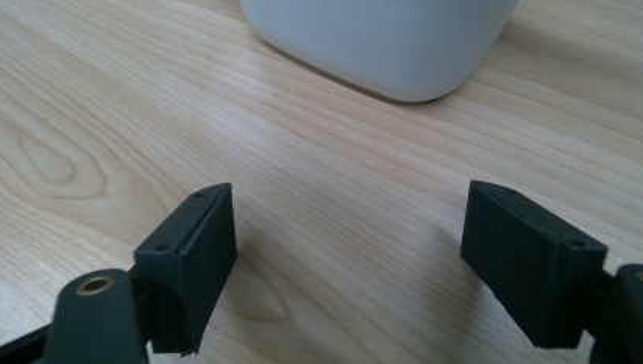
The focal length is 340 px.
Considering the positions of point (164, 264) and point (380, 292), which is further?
point (380, 292)

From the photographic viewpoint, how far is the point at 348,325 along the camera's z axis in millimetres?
95

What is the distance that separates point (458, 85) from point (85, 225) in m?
0.140

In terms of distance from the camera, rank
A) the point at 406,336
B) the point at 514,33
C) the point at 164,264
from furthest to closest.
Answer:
the point at 514,33 → the point at 406,336 → the point at 164,264

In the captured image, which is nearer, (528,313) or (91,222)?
(528,313)

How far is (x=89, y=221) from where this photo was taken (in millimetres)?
111

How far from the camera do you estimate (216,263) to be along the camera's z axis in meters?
0.077

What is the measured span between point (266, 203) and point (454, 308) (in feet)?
0.217

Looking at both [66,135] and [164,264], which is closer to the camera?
[164,264]

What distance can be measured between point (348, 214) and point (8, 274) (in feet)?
0.345

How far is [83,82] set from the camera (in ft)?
0.466

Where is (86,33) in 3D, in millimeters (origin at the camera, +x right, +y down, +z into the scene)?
(-110, -69, 157)

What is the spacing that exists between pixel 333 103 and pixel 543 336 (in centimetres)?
10.1

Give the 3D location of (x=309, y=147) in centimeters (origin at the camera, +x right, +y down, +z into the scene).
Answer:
(-0.4, -1.3, 12.5)

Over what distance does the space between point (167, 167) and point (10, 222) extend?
51mm

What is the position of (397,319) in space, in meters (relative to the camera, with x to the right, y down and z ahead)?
(0.021, 0.039, 0.096)

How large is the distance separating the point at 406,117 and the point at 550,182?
0.180 feet

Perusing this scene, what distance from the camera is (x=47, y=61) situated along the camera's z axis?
0.486 feet

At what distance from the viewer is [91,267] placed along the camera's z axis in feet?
0.337

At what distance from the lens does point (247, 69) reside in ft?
0.476

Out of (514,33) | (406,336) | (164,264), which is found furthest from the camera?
(514,33)

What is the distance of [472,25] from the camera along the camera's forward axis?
104mm

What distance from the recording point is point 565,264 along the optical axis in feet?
0.199
